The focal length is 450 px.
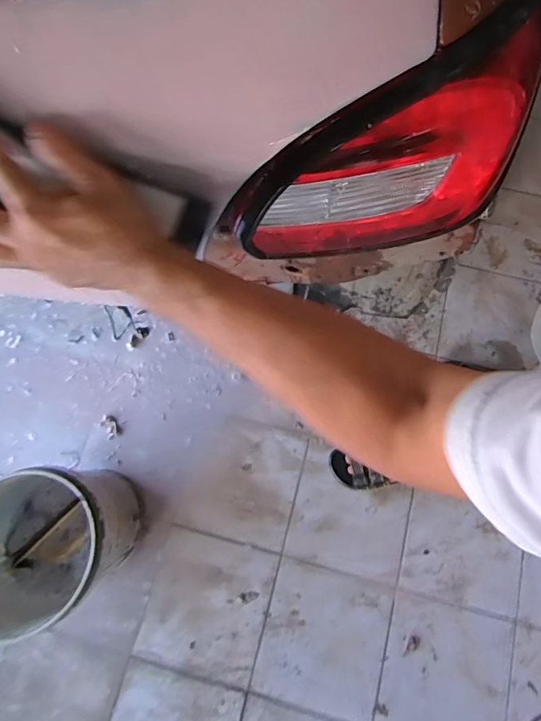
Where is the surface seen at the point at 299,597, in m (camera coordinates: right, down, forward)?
(0.084, 0.569, 1.225)

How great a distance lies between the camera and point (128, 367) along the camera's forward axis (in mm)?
1363

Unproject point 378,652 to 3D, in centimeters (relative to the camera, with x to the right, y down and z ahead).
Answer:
(27.4, 68.9, 119.7)

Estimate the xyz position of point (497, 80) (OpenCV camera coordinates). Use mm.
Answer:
(198, -245, 341)

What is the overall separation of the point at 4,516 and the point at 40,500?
0.074 metres

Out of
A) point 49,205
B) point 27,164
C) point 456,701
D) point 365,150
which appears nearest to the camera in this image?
point 49,205

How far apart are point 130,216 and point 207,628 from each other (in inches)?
46.62

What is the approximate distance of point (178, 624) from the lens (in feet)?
4.131

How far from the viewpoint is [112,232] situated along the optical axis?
326mm

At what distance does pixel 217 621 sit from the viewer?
124.9cm

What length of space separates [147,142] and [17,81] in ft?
0.312

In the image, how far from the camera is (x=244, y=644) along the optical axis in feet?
4.034

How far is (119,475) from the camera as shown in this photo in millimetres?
1297

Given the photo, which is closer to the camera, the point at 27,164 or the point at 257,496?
the point at 27,164

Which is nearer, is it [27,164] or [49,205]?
[49,205]

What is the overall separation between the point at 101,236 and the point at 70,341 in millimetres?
1156

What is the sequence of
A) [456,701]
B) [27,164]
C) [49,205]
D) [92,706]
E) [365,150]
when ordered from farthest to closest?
[92,706]
[456,701]
[365,150]
[27,164]
[49,205]

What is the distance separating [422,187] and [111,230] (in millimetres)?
296

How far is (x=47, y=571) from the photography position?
1177mm

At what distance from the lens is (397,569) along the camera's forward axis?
1.210 m

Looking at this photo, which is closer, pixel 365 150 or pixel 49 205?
pixel 49 205

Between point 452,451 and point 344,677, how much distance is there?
119.2cm

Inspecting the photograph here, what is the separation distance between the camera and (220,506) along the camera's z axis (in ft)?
4.225
